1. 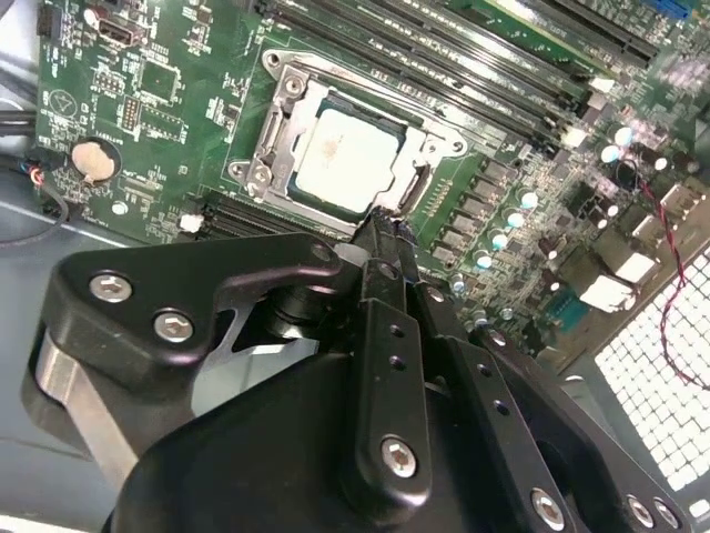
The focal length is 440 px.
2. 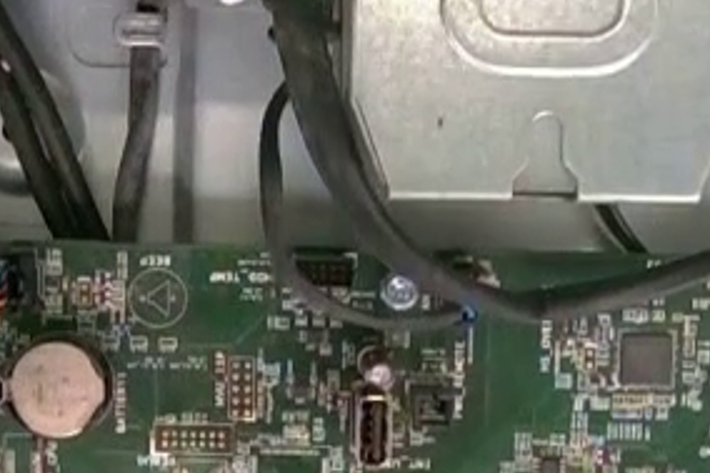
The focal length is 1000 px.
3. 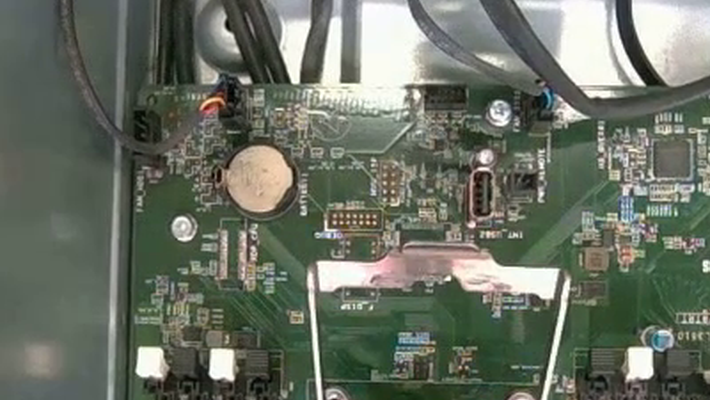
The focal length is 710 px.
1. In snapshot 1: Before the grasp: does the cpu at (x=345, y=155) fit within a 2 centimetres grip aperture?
no
